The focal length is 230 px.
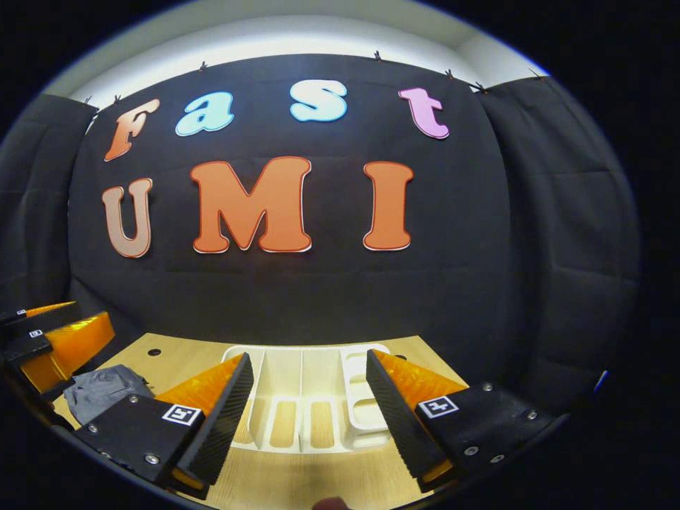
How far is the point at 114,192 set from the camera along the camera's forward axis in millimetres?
482

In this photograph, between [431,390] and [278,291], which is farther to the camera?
[278,291]

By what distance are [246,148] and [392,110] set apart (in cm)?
49.6

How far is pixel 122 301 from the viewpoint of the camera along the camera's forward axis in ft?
1.854

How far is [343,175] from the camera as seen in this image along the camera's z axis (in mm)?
624

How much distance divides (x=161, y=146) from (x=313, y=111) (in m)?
0.528

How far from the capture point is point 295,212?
62.1 cm

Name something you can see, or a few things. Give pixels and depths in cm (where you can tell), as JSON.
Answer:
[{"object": "white bookshelf", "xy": [306, 407], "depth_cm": 41.1}, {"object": "wooden tabletop", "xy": [285, 482]}, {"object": "grey schoolbag", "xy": [104, 390]}]

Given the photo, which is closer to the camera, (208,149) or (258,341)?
(208,149)

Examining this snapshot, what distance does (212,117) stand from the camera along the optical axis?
0.524 metres

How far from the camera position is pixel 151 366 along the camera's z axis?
1.499 feet

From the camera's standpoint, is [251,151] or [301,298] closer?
[251,151]

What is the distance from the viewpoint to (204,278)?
62.7cm

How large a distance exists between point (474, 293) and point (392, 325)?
37.5cm

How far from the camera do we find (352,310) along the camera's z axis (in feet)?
2.385

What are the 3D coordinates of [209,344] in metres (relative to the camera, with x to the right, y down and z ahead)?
(-0.470, 0.381, 0.677)

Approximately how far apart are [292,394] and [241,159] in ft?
2.434

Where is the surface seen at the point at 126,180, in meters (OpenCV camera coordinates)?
(-0.737, -0.318, 0.492)
